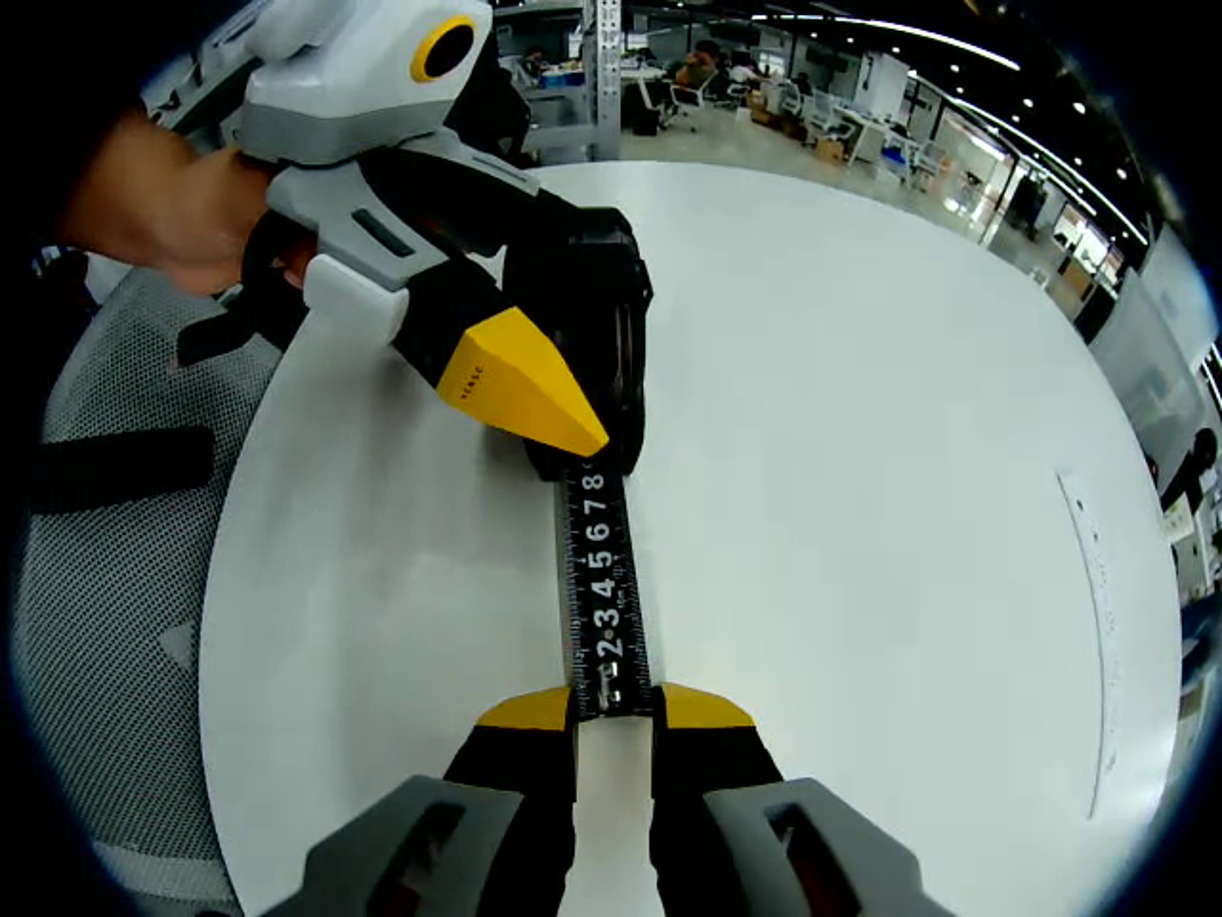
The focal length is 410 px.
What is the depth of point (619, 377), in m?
0.134
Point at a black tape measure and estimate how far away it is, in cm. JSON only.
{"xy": [608, 658], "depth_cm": 11.2}
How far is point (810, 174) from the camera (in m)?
2.395
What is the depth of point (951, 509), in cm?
15.7
